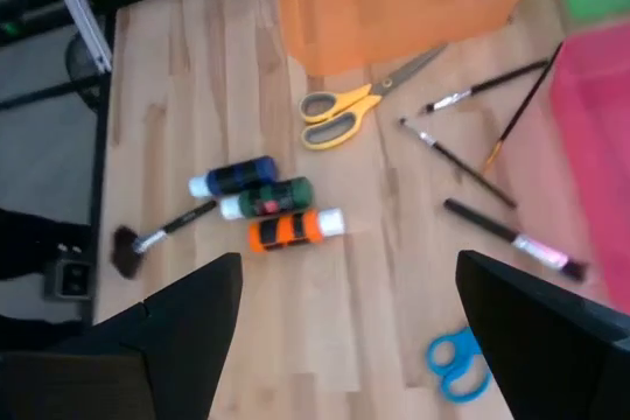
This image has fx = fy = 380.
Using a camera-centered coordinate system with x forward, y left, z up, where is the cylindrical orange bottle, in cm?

(39.4, 2.3, -2.2)

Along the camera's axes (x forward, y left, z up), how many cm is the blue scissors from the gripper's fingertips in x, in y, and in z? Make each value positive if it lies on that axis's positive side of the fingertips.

(23.8, -10.7, -13.3)

